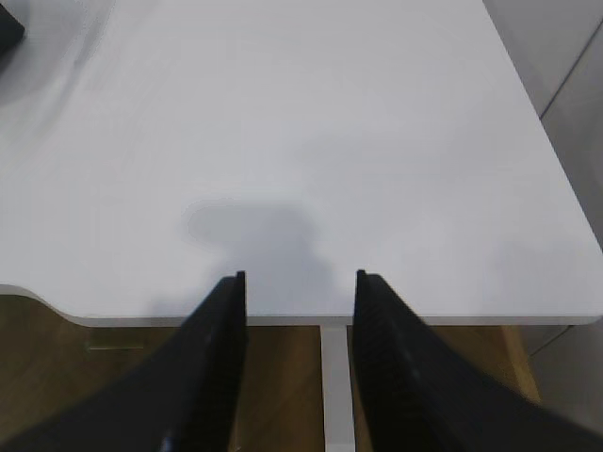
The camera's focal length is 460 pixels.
Question: How far back from the lens is pixel 482,56? Tell me briefly.
Answer: The camera's distance to pixel 482,56 comes out to 53.8cm.

Question: Let me know whether pixel 34,215 is farther from the camera than 16cm. True or false?
Answer: True

Question: What distance separates pixel 7,213 from the camera? Tell me briefly.
Answer: Along the camera's viewing axis, pixel 7,213 is 36.0cm out.

Question: Could you estimate how far pixel 167,378 is from the camera? Tell me briefly.
Answer: Measured from the camera, pixel 167,378 is 7.4cm away.

Question: How far from the camera would you say pixel 497,411 is? Answer in a sentence.
Answer: Seen from the camera, pixel 497,411 lies at a depth of 6.4cm.

Question: What depth would a depth sensor at the camera report for pixel 122,181? Tell me briefly.
Answer: The distance between the lens and pixel 122,181 is 38.8cm.

